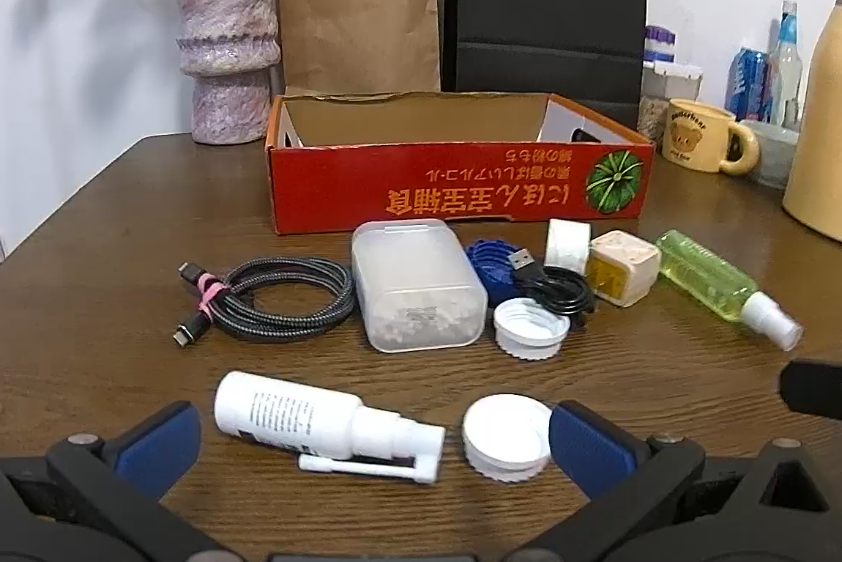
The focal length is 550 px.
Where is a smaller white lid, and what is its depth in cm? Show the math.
Location: (530, 328)
Edges: (493, 313), (560, 348)
Size in pixels = √((560 - 493)² + (348 - 313)²) = 76 px
True size ≈ 4.1 cm
Depth = focal length · true size / size in pixels = 550 · 4.1 / 76 = 29.7 cm
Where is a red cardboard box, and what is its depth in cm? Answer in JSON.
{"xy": [457, 200], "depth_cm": 42.1}
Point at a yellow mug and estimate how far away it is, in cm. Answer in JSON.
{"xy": [706, 138], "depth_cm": 57.9}
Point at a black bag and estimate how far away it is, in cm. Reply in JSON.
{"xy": [548, 2], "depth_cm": 58.6}
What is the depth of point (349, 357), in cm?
28.4
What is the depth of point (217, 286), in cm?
31.0
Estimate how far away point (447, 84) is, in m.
0.663
